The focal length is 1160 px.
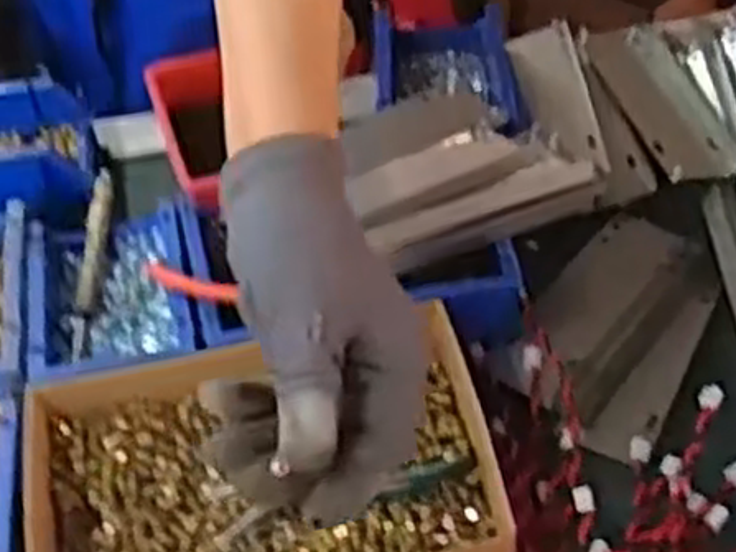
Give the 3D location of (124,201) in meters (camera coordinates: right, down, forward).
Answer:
(-0.191, -0.058, 0.920)

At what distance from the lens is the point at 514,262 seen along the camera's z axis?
0.744 m

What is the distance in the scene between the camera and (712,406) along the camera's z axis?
0.710 meters

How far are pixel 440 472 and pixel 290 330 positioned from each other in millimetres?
277

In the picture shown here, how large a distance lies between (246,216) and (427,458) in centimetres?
27.1

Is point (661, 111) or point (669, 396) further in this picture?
point (661, 111)

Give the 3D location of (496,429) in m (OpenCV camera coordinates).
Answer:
(0.081, 0.096, 0.726)

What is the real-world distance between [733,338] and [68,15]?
1.987 ft

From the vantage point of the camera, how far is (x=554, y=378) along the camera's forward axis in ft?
2.444

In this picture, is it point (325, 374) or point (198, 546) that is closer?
point (325, 374)

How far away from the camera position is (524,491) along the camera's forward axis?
700mm

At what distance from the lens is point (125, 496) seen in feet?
2.311

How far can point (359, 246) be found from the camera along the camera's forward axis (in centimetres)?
48.0

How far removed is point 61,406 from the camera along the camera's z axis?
728mm

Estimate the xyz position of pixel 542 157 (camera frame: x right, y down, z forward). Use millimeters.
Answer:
(119, -81, 788)

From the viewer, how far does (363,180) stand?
0.752 meters

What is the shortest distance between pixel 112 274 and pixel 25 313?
0.287ft

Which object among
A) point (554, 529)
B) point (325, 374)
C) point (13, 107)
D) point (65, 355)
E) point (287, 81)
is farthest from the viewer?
point (13, 107)

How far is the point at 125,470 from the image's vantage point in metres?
0.712

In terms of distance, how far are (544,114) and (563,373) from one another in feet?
0.818

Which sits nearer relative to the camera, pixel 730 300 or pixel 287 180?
pixel 287 180

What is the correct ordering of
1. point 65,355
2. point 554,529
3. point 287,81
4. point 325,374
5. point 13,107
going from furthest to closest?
point 13,107 > point 65,355 > point 554,529 > point 287,81 > point 325,374

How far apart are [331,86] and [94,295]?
33.7 cm
